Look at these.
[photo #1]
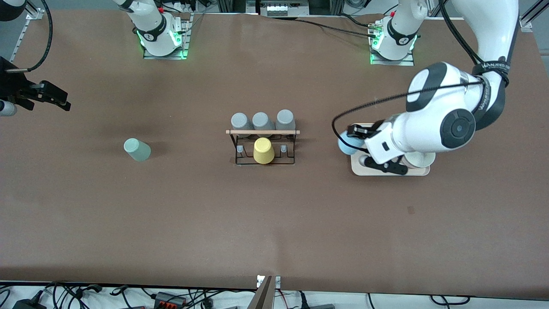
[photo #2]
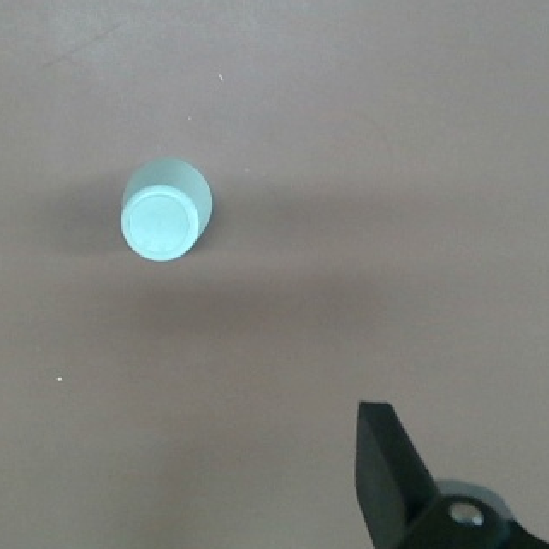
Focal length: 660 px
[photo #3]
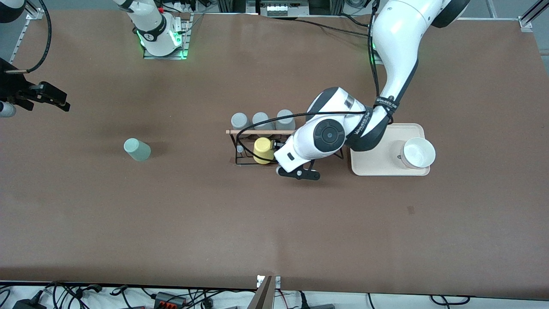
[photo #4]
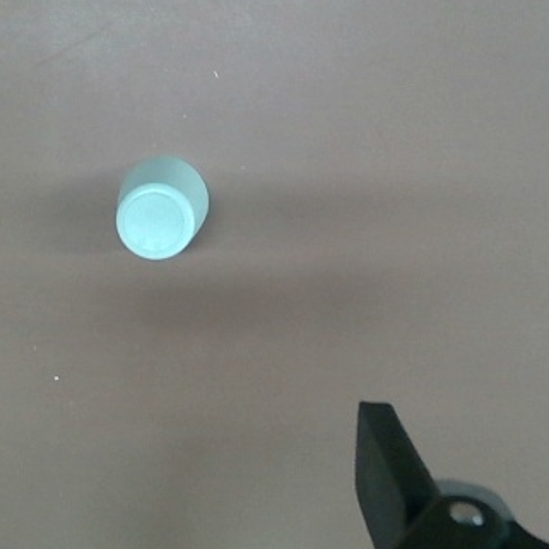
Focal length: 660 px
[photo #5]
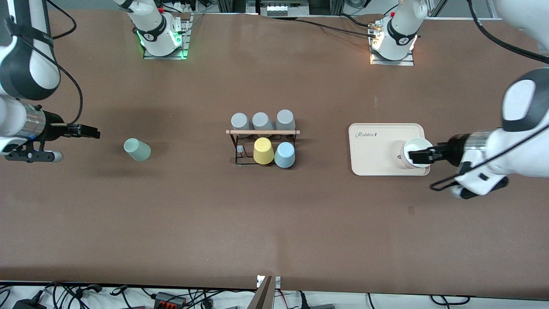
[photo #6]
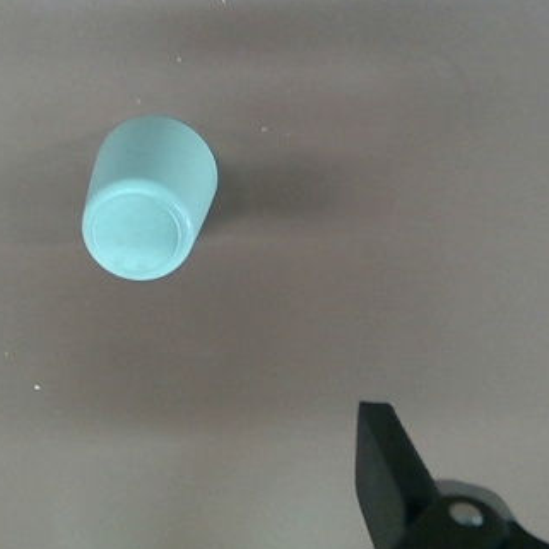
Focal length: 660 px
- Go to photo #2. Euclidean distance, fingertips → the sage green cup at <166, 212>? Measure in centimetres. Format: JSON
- {"result_cm": 31.4}
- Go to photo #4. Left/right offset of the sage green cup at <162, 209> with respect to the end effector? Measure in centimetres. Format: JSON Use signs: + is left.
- {"left_cm": 2.3}
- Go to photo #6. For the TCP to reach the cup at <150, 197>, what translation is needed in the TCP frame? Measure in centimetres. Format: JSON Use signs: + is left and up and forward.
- {"left_cm": 1.8, "up_cm": 3.1, "forward_cm": 16.3}
